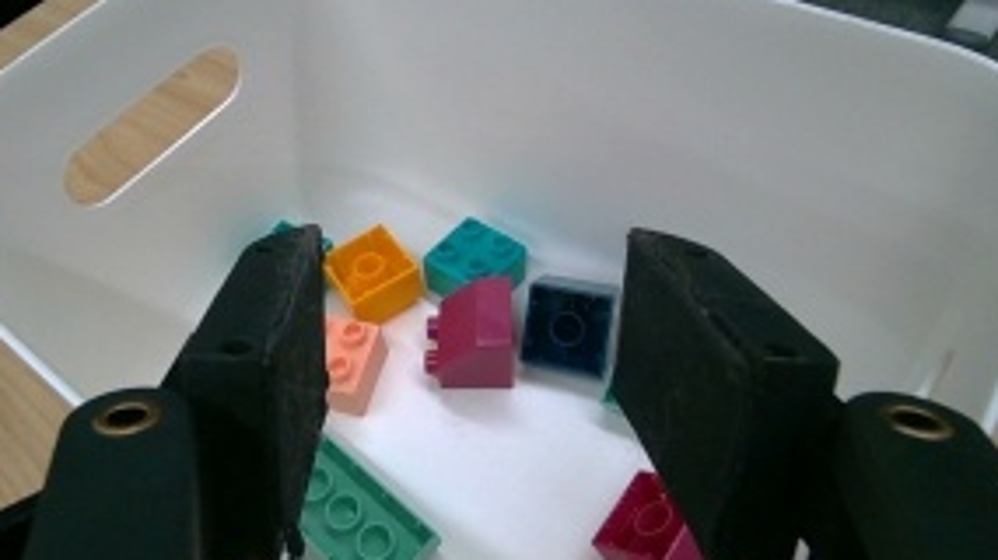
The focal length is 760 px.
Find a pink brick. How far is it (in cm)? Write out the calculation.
Location: (351, 358)
Endpoints: (357, 323), (357, 414)
Size in the image = 414 − 323 = 91 px
True size ≈ 3.5 cm
Distance from the camera = focal length × true size / size in the image = 760 × 3.5 / 91 = 29.2 cm
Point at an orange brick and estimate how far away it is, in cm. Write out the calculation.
Location: (372, 271)
Endpoints: (352, 239), (401, 312)
Size in the image = √((401 − 352)² + (312 − 239)²) = 88 px
True size ≈ 3.8 cm
Distance from the camera = focal length × true size / size in the image = 760 × 3.8 / 88 = 32.8 cm
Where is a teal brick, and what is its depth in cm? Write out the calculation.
Location: (474, 253)
Endpoints: (426, 261), (523, 247)
Size in the image = √((523 − 426)² + (261 − 247)²) = 98 px
True size ≈ 4.0 cm
Distance from the camera = focal length × true size / size in the image = 760 × 4.0 / 98 = 31.0 cm
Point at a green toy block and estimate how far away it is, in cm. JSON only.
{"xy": [365, 519], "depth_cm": 25.8}
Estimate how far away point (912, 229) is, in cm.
20.4
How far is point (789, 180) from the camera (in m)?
0.23
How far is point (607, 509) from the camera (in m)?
0.27
